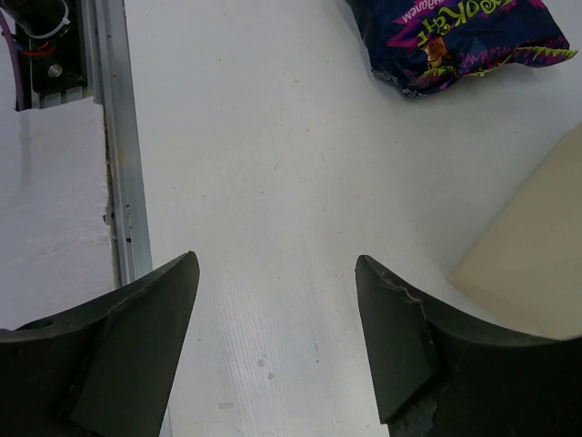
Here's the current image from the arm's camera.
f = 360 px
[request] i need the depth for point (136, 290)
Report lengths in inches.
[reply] Around 3.9 inches
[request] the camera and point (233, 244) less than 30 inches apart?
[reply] Yes
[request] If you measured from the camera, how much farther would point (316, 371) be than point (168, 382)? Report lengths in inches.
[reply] Around 8.9 inches
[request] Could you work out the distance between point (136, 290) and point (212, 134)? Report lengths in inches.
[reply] Around 13.7 inches
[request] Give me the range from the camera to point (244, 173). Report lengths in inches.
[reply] Around 15.9 inches
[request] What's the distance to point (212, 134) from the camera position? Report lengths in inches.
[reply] Around 16.6 inches
